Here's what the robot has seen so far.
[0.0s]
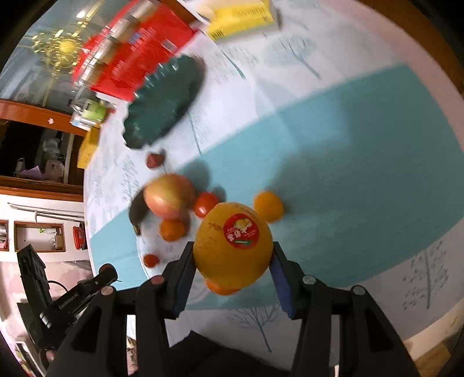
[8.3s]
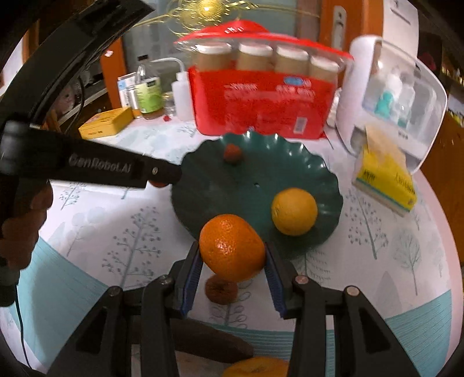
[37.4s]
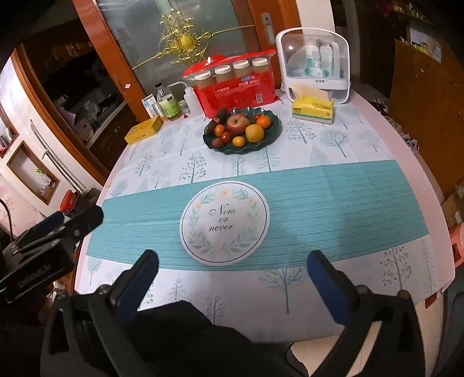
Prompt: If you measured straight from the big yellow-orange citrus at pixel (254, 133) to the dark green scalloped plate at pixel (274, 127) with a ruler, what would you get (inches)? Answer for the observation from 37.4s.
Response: That's roughly 3 inches.

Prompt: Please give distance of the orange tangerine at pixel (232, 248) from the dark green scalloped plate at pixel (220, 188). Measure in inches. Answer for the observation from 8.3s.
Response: roughly 6 inches

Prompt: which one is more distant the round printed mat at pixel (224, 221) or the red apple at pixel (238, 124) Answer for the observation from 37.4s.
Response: The red apple, by depth.

